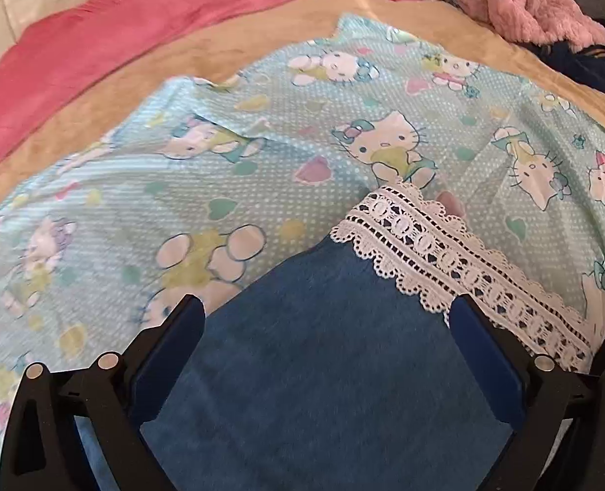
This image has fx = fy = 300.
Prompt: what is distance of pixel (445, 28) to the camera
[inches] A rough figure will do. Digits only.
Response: 19

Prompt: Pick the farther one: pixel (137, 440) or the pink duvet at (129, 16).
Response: pink duvet at (129, 16)

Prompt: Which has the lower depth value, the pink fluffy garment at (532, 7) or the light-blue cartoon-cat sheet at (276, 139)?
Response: light-blue cartoon-cat sheet

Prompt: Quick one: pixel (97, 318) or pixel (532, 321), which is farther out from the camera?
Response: pixel (97, 318)

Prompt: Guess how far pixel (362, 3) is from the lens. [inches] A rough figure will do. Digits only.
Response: 23

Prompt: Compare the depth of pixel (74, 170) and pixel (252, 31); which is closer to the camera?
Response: pixel (74, 170)

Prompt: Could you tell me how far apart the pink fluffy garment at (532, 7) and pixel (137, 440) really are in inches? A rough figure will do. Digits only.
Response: 35

